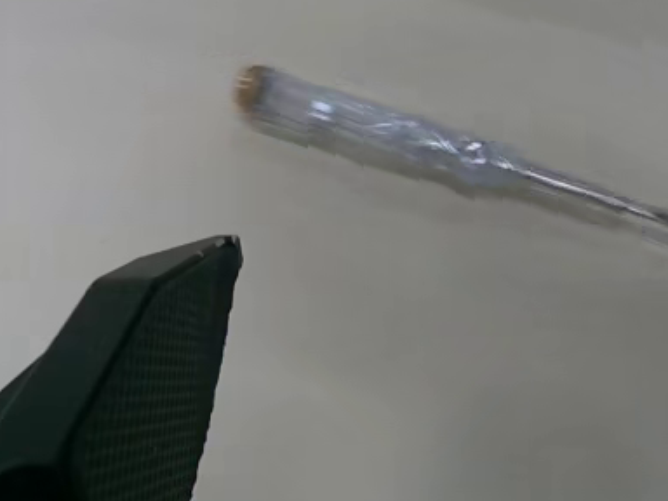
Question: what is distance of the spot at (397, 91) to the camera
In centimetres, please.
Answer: I'd estimate 17.9 cm.

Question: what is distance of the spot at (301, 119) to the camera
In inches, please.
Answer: 7.1 in from the camera.

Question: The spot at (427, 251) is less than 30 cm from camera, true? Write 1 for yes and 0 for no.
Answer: 1

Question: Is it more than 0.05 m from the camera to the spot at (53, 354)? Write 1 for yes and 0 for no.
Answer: 1

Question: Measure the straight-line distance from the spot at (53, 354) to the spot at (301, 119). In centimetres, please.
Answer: They're about 12.2 cm apart.

